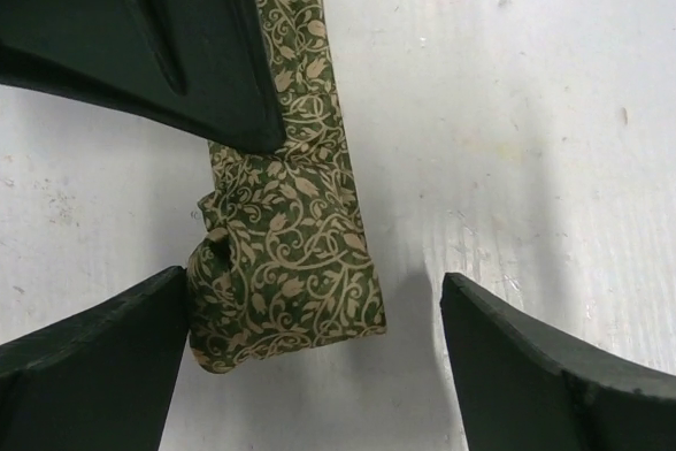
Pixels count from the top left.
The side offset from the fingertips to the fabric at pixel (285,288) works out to 0.7 centimeters to the left.
